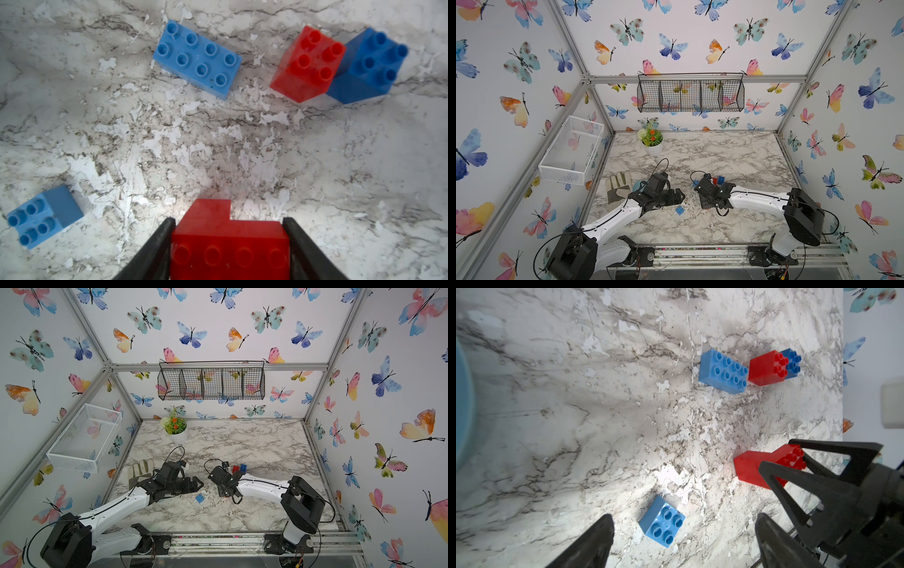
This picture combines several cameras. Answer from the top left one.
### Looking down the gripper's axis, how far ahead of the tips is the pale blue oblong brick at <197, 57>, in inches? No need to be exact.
3 in

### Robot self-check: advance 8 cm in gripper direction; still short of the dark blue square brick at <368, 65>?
no

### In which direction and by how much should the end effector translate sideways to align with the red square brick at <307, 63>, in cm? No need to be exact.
right 5 cm

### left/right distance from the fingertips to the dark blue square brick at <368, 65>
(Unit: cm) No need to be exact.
right 10 cm

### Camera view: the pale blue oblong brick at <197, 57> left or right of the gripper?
left

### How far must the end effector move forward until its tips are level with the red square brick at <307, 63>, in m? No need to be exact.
0.05 m

